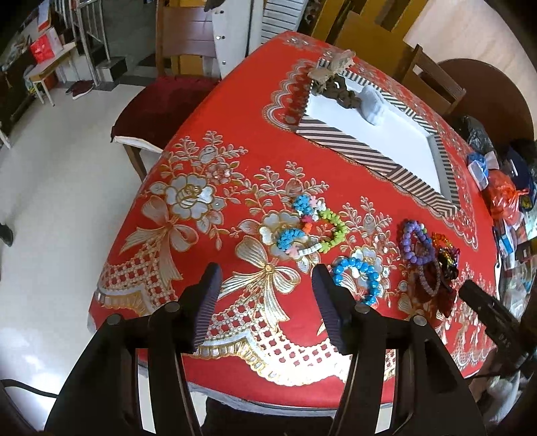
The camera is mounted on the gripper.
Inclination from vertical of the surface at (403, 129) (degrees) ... 89
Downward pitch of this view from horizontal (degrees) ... 66
